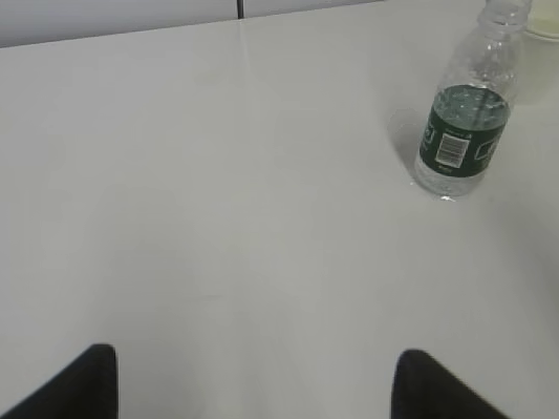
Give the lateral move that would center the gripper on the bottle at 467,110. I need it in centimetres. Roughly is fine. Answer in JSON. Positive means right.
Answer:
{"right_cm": 17}
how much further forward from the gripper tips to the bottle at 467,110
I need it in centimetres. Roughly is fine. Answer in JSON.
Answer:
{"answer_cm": 32}
